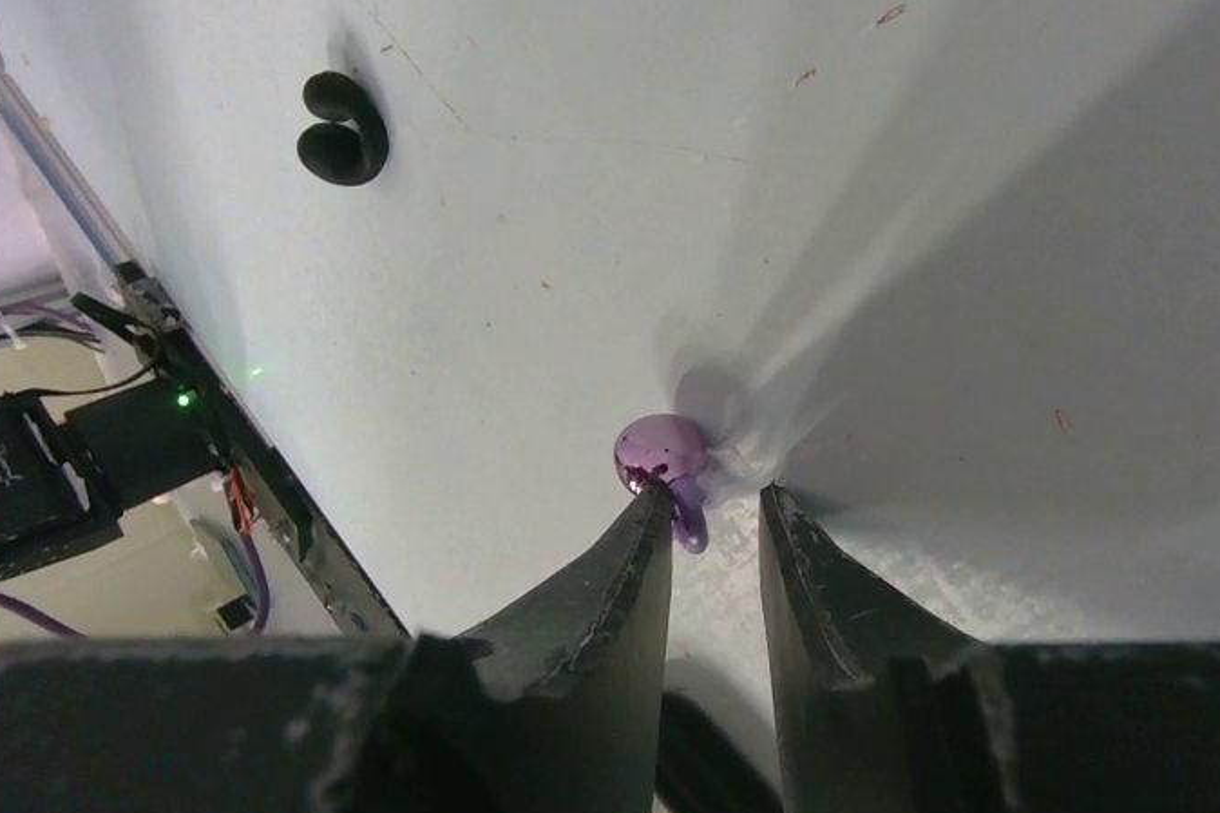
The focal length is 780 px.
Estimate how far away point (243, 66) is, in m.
0.23
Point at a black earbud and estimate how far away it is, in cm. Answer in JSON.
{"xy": [343, 151], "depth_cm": 19.0}
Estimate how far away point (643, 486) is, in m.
0.16
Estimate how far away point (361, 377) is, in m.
0.28
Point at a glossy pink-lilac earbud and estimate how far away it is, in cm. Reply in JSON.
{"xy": [657, 451], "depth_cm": 15.4}
